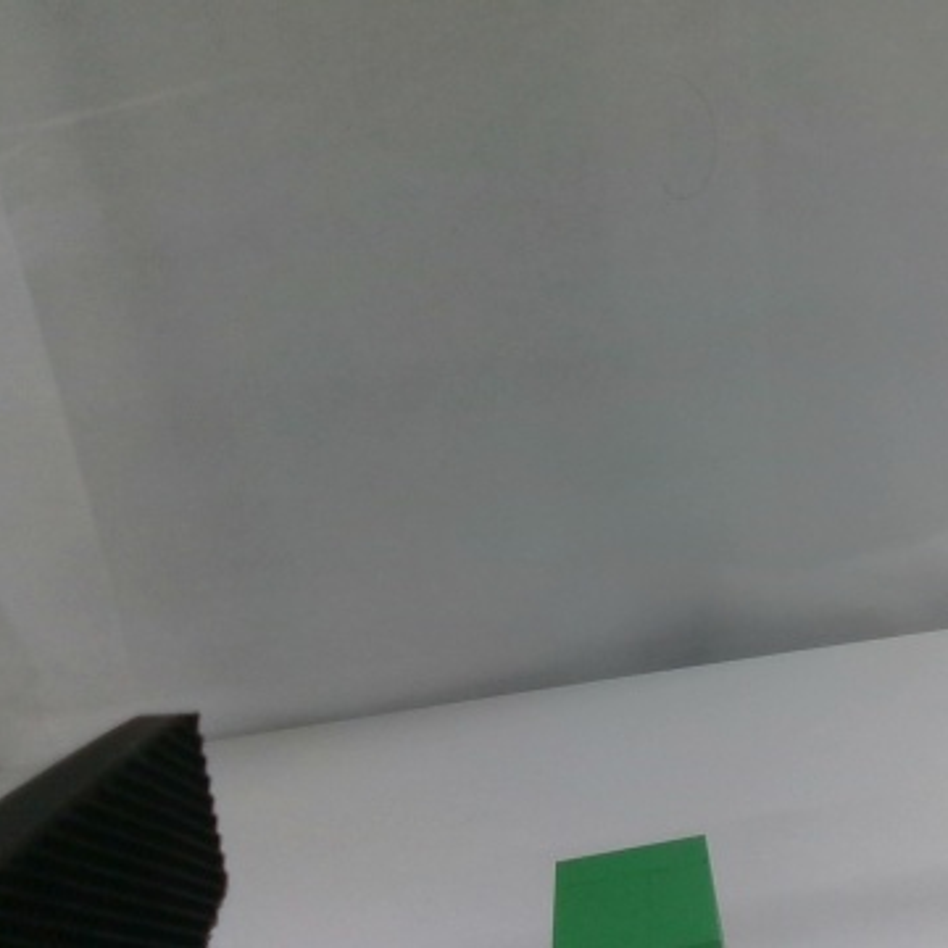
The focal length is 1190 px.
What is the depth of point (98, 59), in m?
0.509
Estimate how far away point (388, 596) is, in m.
0.605
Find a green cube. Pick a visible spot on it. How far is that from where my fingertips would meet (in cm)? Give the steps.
Where the fingertips would meet: at (723, 801), depth ≈ 11.9 cm
Green cube: at (638, 894), depth ≈ 37.8 cm
Forward = object depth − fingertip depth = 37.8 − 11.9 = 25.9 cm
Right of the fingertips ≈ -1.1 cm
Down from the fingertips ≈ 9.9 cm
Straight-line distance = √(forward² + right² + down²) = √(25.9² + (-1.1)² + 9.9²) = 27.7 cm
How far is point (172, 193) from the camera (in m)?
0.529
